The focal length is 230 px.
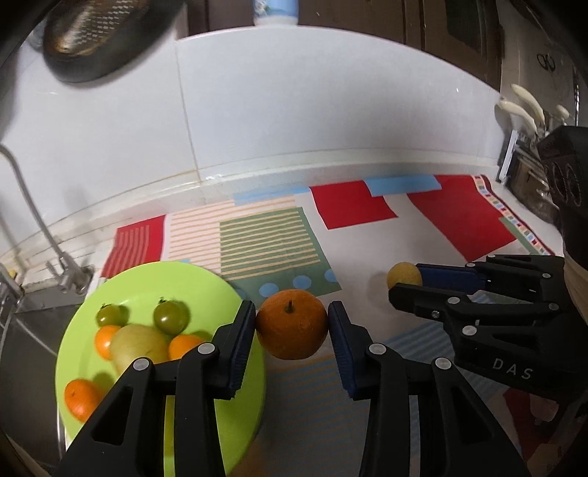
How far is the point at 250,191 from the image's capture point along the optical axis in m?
0.30

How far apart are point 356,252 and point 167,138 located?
0.27m

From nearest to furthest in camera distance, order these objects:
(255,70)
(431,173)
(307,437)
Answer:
(307,437)
(255,70)
(431,173)

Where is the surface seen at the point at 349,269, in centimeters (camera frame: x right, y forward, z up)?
(5.8, 21.9, -2.0)

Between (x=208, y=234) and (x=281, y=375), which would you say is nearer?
(x=281, y=375)

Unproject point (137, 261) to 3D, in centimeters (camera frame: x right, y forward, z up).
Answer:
(-19.1, 23.4, -1.6)

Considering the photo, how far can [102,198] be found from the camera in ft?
0.82

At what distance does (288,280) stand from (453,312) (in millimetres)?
149

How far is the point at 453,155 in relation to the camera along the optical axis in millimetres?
351

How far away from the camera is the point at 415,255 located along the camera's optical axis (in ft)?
0.76

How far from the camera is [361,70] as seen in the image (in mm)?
227

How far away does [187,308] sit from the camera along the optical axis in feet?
0.59

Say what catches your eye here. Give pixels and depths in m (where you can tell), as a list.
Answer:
- small fruit (402, 274): 0.140 m
- lime green plate (206, 289): 0.186 m
- strainer (92, 33)
- patterned mat (352, 209): 0.288 m
- orange (291, 324): 0.108 m
- pale yellow-green fruit (137, 345): 0.114 m

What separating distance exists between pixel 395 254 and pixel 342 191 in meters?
0.12

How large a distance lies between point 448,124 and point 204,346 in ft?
1.61

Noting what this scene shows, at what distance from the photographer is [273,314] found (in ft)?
0.37

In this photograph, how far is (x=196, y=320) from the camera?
172mm

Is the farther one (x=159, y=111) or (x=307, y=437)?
(x=159, y=111)
